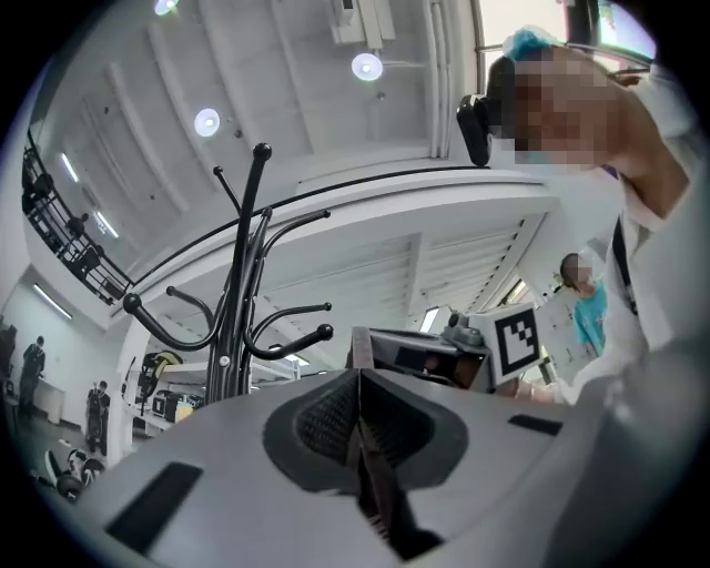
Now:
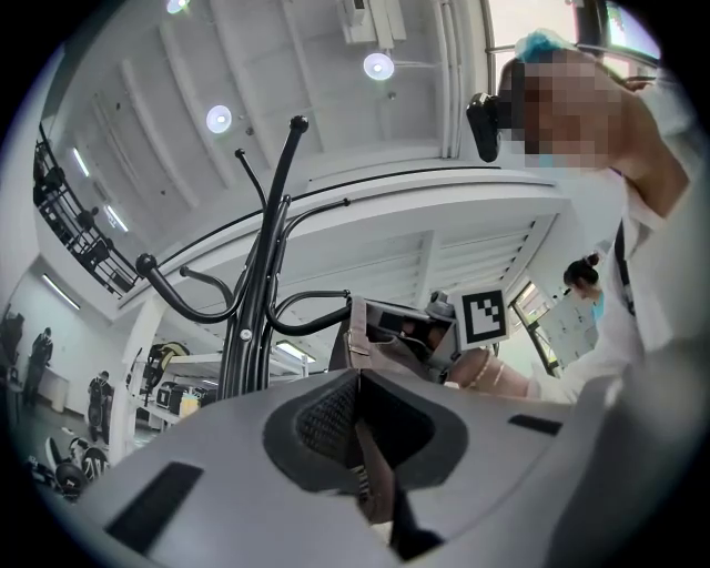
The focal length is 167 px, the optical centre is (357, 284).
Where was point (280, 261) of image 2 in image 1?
[257, 282]
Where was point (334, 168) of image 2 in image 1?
[323, 169]
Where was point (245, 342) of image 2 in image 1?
[224, 367]
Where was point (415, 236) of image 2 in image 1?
[403, 239]
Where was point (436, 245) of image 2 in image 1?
[425, 247]
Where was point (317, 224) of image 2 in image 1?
[302, 232]
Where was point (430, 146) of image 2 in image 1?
[420, 147]
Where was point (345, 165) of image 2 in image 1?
[334, 167]
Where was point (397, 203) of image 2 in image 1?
[385, 206]
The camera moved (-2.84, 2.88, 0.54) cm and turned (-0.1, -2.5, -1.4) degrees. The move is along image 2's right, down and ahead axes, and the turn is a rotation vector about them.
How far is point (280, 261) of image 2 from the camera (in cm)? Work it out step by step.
In image 1: (257, 282)
Lens distortion: too large to triangulate
Depth by eye ≈ 24.5 cm
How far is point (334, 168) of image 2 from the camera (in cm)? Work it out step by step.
In image 1: (323, 169)
Lens distortion: too large to triangulate
Depth by eye ≈ 304.8 cm
